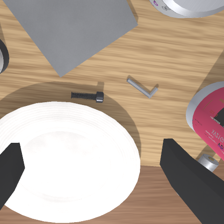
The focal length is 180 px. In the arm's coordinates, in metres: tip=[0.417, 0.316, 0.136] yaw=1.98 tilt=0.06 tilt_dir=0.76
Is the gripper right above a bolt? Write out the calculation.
Bolt: at (89, 96)
Where the gripper would land: (88, 82)
Gap right in the image ≈ 0.001 m
Gap up in the image ≈ -0.012 m
Image right, in the arm's axes = (cos(yaw), sin(yaw)) = (cos(1.98), sin(1.98)) = (-0.398, 0.917)
Image up, in the arm's axes = (-sin(yaw), cos(yaw)) = (-0.917, -0.398)
Move = gap right × image right + gap up × image up = 0.001 × (-0.398, 0.917) + (-0.012) × (-0.917, -0.398) = (0.011, 0.006) m
Goal = tip + move = (0.417, 0.316) + (0.011, 0.006) = (0.428, 0.322) m
Length of the move = √(0.011² + 0.006²) = 0.013 m
Lined up (within 0.02 m)? 0.013 < 0.02, so yes
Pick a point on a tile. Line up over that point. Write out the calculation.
Tile: at (72, 27)
Where the gripper would land: (88, 82)
Gap right in the image ≈ -0.013 m
Gap up in the image ≈ 0.056 m
Image right, in the arm's axes = (cos(yaw), sin(yaw)) = (cos(1.98), sin(1.98)) = (-0.398, 0.917)
Image up, in the arm's axes = (-sin(yaw), cos(yaw)) = (-0.917, -0.398)
Move = gap right × image right + gap up × image up = -0.013 × (-0.398, 0.917) + 0.056 × (-0.917, -0.398) = (-0.046, -0.034) m
Goal = tip + move = (0.417, 0.316) + (-0.046, -0.034) = (0.371, 0.282) m
Length of the move = √((-0.046)² + (-0.034)²) = 0.057 m
Lined up already (within 0.02 m)? 0.057 ≥ 0.02, so no
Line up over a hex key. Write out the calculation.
Hex key: at (141, 89)
Where the gripper would land: (88, 82)
Gap right in the image ≈ 0.059 m
Gap up in the image ≈ -0.009 m
Image right, in the arm's axes = (cos(yaw), sin(yaw)) = (cos(1.98), sin(1.98)) = (-0.398, 0.917)
Image up, in the arm's axes = (-sin(yaw), cos(yaw)) = (-0.917, -0.398)
Move = gap right × image right + gap up × image up = 0.059 × (-0.398, 0.917) + (-0.009) × (-0.917, -0.398) = (-0.015, 0.058) m
Goal = tip + move = (0.417, 0.316) + (-0.015, 0.058) = (0.402, 0.374) m
Length of the move = √((-0.015)² + 0.058²) = 0.060 m
Lined up already (within 0.02 m)? 0.060 ≥ 0.02, so no
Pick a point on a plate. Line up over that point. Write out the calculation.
Plate: at (65, 161)
Where the gripper would land: (88, 82)
Gap right in the image ≈ -0.034 m
Gap up in the image ≈ -0.107 m
Image right, in the arm's axes = (cos(yaw), sin(yaw)) = (cos(1.98), sin(1.98)) = (-0.398, 0.917)
Image up, in the arm's axes = (-sin(yaw), cos(yaw)) = (-0.917, -0.398)
Move = gap right × image right + gap up × image up = -0.034 × (-0.398, 0.917) + (-0.107) × (-0.917, -0.398) = (0.112, 0.011) m
Goal = tip + move = (0.417, 0.316) + (0.112, 0.011) = (0.529, 0.327) m
Length of the move = √(0.112² + 0.011²) = 0.113 m
Lined up already (within 0.02 m)? 0.113 ≥ 0.02, so no
